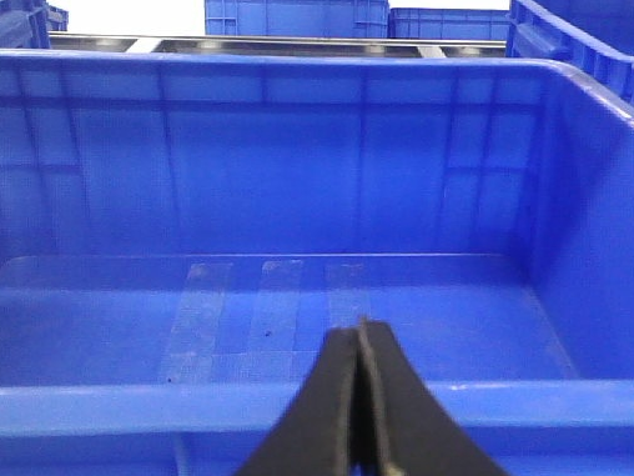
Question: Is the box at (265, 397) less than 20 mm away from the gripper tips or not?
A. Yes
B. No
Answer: B. No

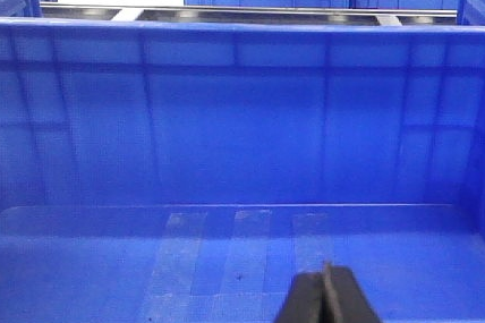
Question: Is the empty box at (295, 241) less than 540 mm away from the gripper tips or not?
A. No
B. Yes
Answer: B. Yes

